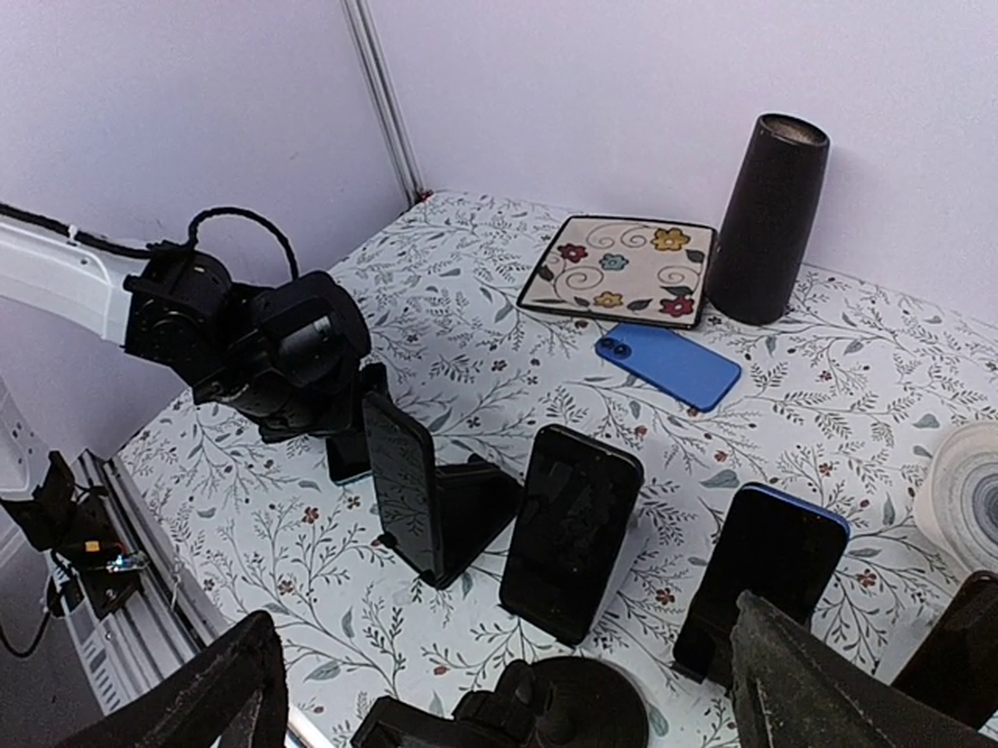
| fingers to the black handset at pixel (583,483) forward along the approach axis (cm) | 18.6 |
| the black handset at pixel (583,483) lateral side vs the fingertips | right |
